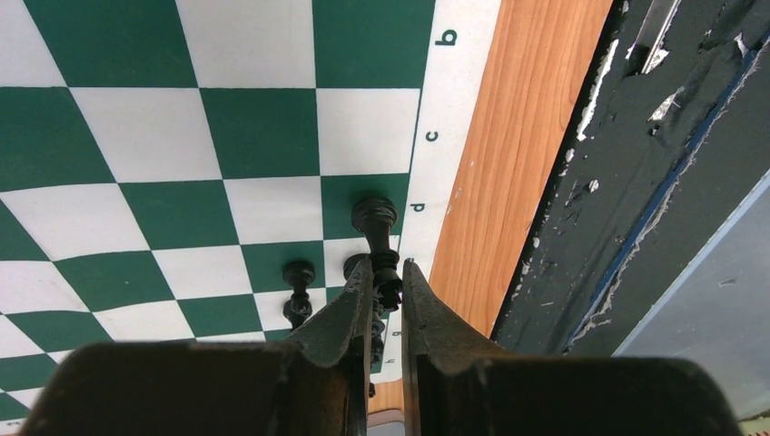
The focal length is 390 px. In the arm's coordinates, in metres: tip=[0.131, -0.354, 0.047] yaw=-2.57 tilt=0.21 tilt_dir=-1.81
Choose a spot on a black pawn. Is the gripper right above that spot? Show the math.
Black pawn: at (375, 215)
Going straight down, the gripper lands at: (383, 243)
Gap right in the picture ≈ -0.002 m
Gap up in the picture ≈ 0.005 m
Picture right, in the arm's axes = (cos(yaw), sin(yaw)) = (cos(-2.57), sin(-2.57)) = (-0.841, -0.541)
Picture up, in the arm's axes = (-sin(yaw), cos(yaw)) = (0.541, -0.841)
Move = gap right × picture right + gap up × picture up = -0.002 × (-0.841, -0.541) + 0.005 × (0.541, -0.841) = (0.004, -0.003) m
New position = tip + move = (0.131, -0.354) + (0.004, -0.003) = (0.135, -0.357) m
Length of the move = √(0.004² + (-0.003)²) = 0.005 m
Lined up (within 0.02 m)? 0.005 < 0.02, so yes
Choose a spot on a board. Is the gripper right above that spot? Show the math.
Board: at (210, 120)
Going straight down, the gripper lands at: (383, 243)
Gap right in the picture ≈ -0.057 m
Gap up in the picture ≈ 0.048 m
Picture right, in the arm's axes = (cos(yaw), sin(yaw)) = (cos(-2.57), sin(-2.57)) = (-0.841, -0.541)
Picture up, in the arm's axes = (-sin(yaw), cos(yaw)) = (0.541, -0.841)
Move = gap right × picture right + gap up × picture up = -0.057 × (-0.841, -0.541) + 0.048 × (0.541, -0.841) = (0.074, -0.010) m
New position = tip + move = (0.131, -0.354) + (0.074, -0.010) = (0.205, -0.364) m
Length of the move = √(0.074² + (-0.010)²) = 0.075 m
Lined up (within 0.02 m)? 0.075 ≥ 0.02, so no
